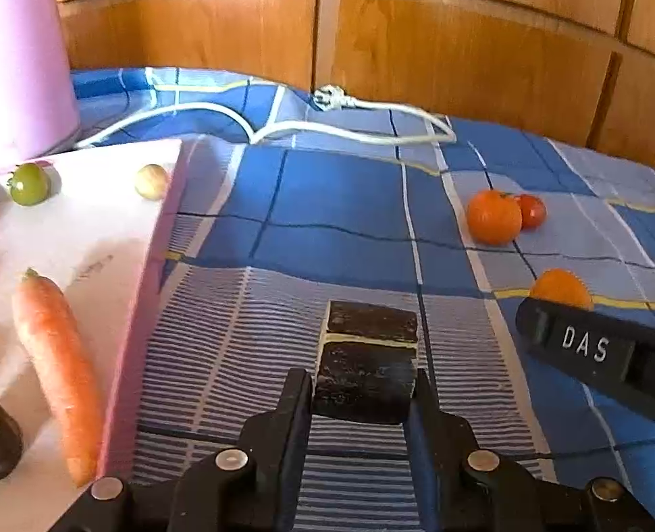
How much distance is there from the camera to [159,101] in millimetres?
452

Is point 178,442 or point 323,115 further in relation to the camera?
point 323,115

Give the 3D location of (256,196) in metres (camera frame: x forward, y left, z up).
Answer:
(0.286, 0.050, 0.049)

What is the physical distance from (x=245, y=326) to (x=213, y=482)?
123 mm

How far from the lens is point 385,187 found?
31.1 centimetres

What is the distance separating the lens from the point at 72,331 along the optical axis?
0.15 meters

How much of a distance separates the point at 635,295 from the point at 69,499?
33.7 cm

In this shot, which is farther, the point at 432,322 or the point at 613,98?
the point at 613,98

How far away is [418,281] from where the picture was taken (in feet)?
0.76

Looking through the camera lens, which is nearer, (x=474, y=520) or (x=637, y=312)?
(x=474, y=520)

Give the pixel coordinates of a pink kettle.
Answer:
(1, 51)

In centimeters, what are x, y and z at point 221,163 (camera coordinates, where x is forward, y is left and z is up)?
(30.8, 8.3, 8.0)

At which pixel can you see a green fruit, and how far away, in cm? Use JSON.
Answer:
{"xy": [29, 184], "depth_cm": 25.0}

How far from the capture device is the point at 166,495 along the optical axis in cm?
7.1

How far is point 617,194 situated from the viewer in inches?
14.19

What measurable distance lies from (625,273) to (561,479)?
198 millimetres

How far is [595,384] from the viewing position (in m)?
0.08

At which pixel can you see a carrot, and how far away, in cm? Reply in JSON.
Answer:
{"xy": [58, 375], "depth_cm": 12.7}

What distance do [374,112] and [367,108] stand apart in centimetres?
3.5

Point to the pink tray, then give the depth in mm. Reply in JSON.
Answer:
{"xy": [142, 274], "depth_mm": 162}

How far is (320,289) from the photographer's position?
218mm
